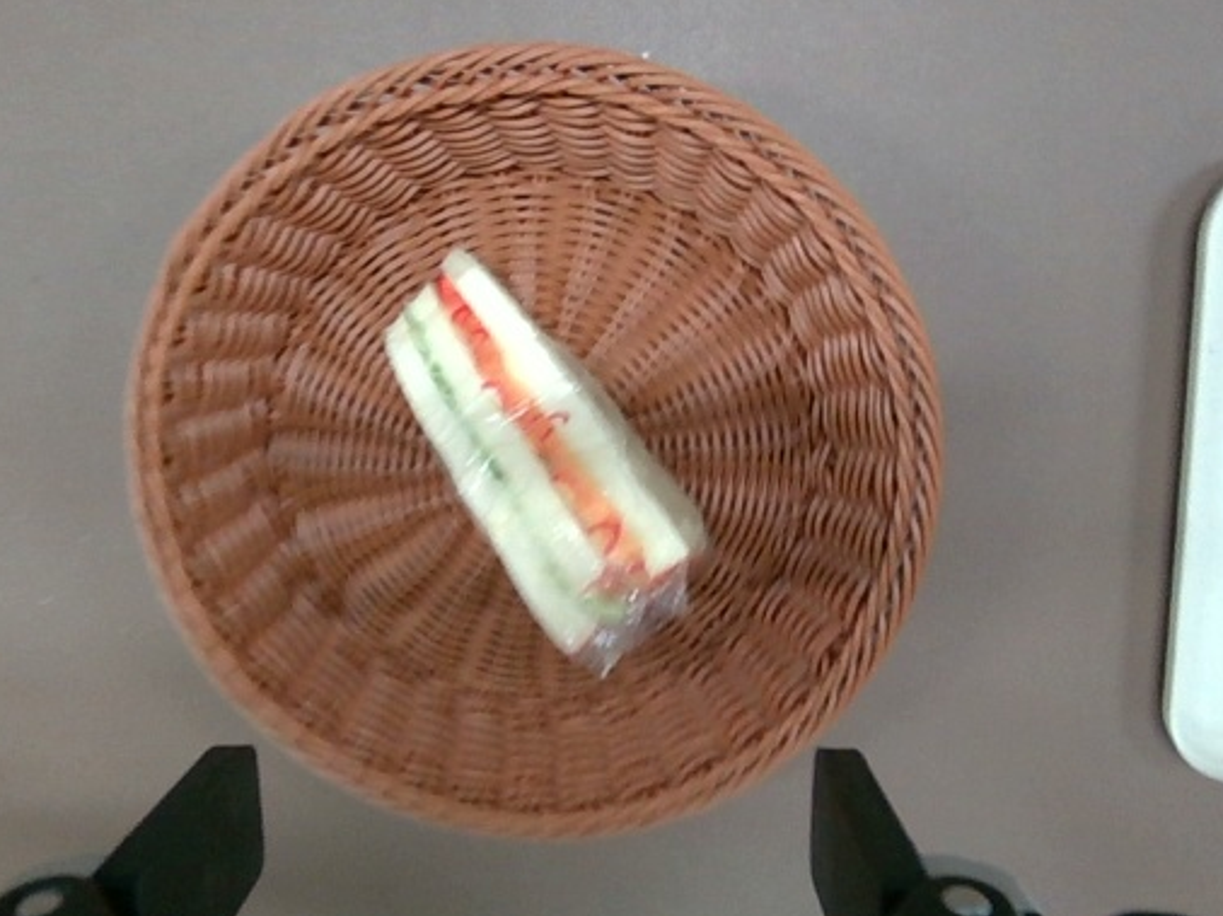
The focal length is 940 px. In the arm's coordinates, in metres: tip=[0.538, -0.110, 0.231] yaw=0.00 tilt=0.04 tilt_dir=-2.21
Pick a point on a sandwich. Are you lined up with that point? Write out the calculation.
Sandwich: at (540, 458)
Spot straight below the gripper: (578, 570)
Offset right in the picture ≈ -0.013 m
Offset up in the picture ≈ 0.028 m
Picture right, in the arm's axes = (cos(yaw), sin(yaw)) = (cos(0.00), sin(0.00)) = (1.000, 0.000)
Picture up, in the arm's axes = (-sin(yaw), cos(yaw)) = (0.000, 1.000)
Move = offset right × picture right + offset up × picture up = -0.013 × (1.000, 0.000) + 0.028 × (0.000, 1.000) = (-0.013, 0.028) m
New position = tip + move = (0.538, -0.110) + (-0.013, 0.028) = (0.525, -0.082) m
Distance to move = √((-0.013)² + 0.028²) = 0.031 m
Lined up (within 0.02 m)? 0.031 ≥ 0.02, so no
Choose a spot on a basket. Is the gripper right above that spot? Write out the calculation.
Basket: at (296, 598)
Spot straight below the gripper: (578, 570)
Offset right in the picture ≈ -0.124 m
Offset up in the picture ≈ -0.047 m
Picture right, in the arm's axes = (cos(yaw), sin(yaw)) = (cos(0.00), sin(0.00)) = (1.000, 0.000)
Picture up, in the arm's axes = (-sin(yaw), cos(yaw)) = (0.000, 1.000)
Move = offset right × picture right + offset up × picture up = -0.124 × (1.000, 0.000) + (-0.047) × (0.000, 1.000) = (-0.124, -0.047) m
New position = tip + move = (0.538, -0.110) + (-0.124, -0.047) = (0.414, -0.157) m
Distance to move = √((-0.124)² + (-0.047)²) = 0.133 m
Lined up (within 0.02 m)? 0.133 ≥ 0.02, so no
